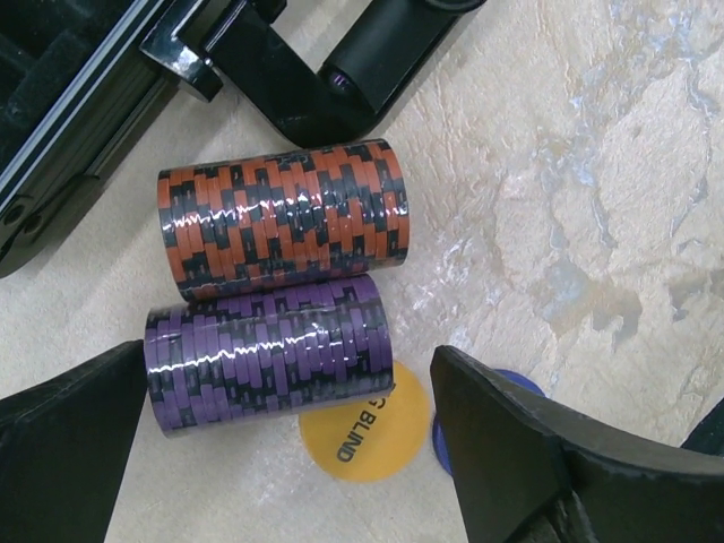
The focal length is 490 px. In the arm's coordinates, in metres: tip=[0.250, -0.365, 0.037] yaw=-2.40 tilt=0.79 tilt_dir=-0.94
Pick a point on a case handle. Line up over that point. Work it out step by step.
Case handle: pixel (360, 68)
Where the gripper would land: (289, 354)
Error right in the picture ≈ 0.021 m
Error up in the picture ≈ 0.087 m
Picture right, in the arm's axes = (cos(yaw), sin(yaw)) = (cos(-2.40), sin(-2.40)) = (-0.737, -0.675)
Picture up, in the arm's axes = (-sin(yaw), cos(yaw)) = (0.675, -0.737)
Move = error right × picture right + error up × picture up = 0.021 × (-0.737, -0.675) + 0.087 × (0.675, -0.737) = (0.043, -0.078) m
Target = tip + move = (0.250, -0.365) + (0.043, -0.078) = (0.293, -0.443) m
Length of the move = √(0.043² + (-0.078)²) = 0.089 m
Already lined up (within 0.02 m)? 0.089 ≥ 0.02, so no
